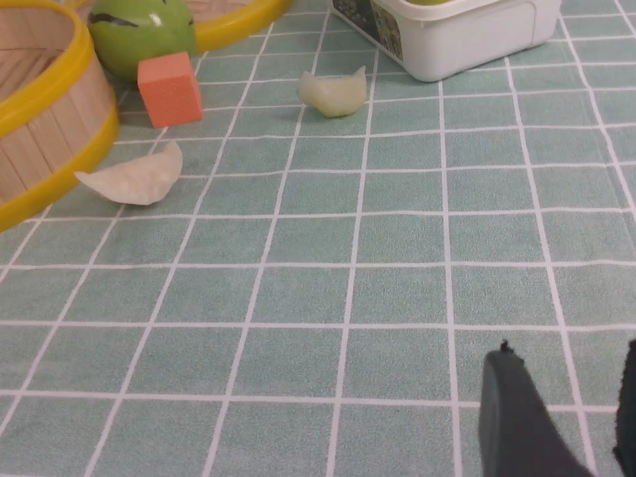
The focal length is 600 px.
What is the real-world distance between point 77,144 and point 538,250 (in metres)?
0.29

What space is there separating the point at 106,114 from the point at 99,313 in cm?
16.2

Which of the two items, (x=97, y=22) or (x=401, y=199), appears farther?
(x=97, y=22)

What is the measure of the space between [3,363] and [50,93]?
0.16 m

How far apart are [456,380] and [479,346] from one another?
0.069 ft

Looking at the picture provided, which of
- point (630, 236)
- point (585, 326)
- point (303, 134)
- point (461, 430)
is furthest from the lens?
point (303, 134)

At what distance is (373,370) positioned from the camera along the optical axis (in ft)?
0.87

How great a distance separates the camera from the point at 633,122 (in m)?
0.37

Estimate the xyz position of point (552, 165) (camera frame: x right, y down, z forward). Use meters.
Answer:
(0.137, -0.043, 0.349)

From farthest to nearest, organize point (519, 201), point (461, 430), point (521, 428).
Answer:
point (519, 201), point (461, 430), point (521, 428)

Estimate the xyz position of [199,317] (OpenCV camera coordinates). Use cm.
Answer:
(-5.9, 3.9, 30.3)

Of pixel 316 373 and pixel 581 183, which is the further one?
pixel 581 183

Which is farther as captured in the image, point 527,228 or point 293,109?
point 293,109

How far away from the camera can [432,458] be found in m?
0.23

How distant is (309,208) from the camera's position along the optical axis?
1.157 ft

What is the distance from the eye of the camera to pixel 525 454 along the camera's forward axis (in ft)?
0.26

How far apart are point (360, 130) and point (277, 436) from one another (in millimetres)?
222

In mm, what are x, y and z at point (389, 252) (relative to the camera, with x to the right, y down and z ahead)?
(38, 7, 316)

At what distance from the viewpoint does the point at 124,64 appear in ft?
1.48

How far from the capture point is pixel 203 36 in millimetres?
511

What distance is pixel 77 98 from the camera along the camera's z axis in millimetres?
380

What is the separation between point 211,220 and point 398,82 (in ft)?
0.59

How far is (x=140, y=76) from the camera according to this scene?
422 mm
